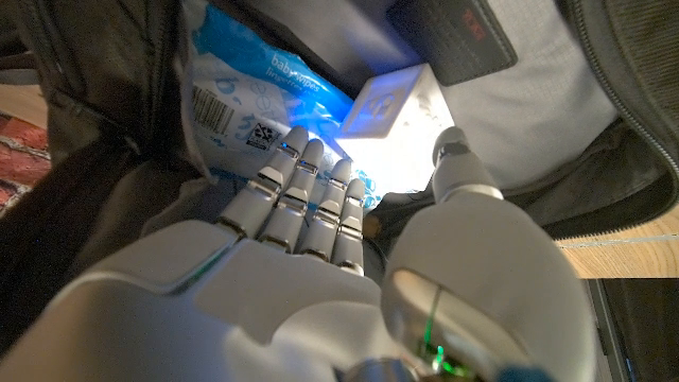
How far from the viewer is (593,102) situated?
0.120 metres

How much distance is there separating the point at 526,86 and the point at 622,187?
2.89 inches

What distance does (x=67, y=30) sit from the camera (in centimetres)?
10.1

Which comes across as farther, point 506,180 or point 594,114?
point 506,180

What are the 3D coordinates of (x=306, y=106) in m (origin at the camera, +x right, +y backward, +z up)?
(-0.028, -0.177, 0.064)

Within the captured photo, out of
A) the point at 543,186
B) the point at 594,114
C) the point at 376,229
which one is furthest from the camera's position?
the point at 376,229

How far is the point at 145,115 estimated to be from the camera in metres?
0.121

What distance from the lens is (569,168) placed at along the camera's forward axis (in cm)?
15.8

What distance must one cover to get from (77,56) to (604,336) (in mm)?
1947

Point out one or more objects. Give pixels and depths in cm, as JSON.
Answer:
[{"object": "dark flat pouch", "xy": [456, 38], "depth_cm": 11.6}, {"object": "white lightbulb box", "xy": [395, 106], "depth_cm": 13.9}]

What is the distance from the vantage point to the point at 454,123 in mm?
165

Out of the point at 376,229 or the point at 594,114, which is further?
the point at 376,229

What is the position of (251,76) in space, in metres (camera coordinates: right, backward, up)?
(-0.059, -0.153, 0.073)

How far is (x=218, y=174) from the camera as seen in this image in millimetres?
214

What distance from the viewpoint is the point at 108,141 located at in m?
0.139

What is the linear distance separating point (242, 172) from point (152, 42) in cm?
13.5

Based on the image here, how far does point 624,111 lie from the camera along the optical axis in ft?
0.303

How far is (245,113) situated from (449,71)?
0.452 ft
